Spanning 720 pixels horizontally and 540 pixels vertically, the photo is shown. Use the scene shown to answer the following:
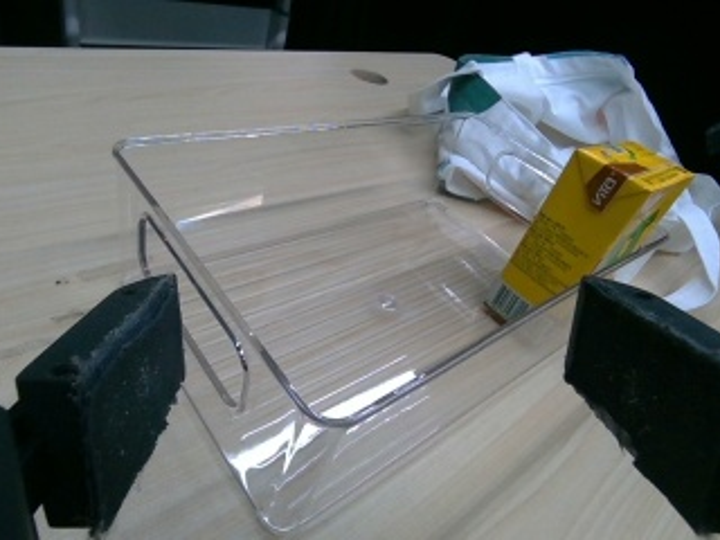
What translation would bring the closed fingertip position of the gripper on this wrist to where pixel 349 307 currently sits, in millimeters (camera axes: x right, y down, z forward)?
(-10, 14, 171)

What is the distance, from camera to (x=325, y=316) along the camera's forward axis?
0.274m

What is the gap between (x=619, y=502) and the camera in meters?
0.235

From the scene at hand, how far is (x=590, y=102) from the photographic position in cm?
49.4

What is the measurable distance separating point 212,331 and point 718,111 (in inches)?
30.61

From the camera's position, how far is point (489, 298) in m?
0.312

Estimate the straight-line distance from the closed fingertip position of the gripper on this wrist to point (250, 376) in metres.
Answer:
0.062

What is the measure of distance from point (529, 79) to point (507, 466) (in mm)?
374

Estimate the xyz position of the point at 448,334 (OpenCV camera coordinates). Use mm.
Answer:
(52, 38, 291)

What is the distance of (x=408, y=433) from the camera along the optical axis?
0.231 meters

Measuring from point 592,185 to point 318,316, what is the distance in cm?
15.4

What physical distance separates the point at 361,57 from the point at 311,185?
36.1 centimetres

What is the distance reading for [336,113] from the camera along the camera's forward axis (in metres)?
0.494

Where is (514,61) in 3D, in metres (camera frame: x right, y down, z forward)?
(0.150, -0.203, 0.484)

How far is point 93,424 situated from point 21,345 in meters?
0.185

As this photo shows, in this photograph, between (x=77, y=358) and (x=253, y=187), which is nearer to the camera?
(x=77, y=358)

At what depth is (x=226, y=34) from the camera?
1.469 metres

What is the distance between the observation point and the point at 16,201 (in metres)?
0.273

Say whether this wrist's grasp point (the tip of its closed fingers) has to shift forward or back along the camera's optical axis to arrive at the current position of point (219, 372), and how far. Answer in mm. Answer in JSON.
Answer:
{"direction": "forward", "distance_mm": 112}

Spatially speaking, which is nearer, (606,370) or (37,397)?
(37,397)

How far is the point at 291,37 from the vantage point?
169.4 cm

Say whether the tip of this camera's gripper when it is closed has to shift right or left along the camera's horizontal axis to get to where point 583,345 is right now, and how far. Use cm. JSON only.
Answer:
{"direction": "right", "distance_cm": 3.7}

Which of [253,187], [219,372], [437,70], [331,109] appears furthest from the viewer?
[437,70]

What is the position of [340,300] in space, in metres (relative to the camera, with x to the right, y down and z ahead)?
(-0.012, 0.018, 0.287)

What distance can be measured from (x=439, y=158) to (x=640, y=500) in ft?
0.945

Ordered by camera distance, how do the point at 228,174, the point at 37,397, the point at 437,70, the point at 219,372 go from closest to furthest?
the point at 37,397
the point at 219,372
the point at 228,174
the point at 437,70

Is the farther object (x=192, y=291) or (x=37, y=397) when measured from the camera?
(x=192, y=291)
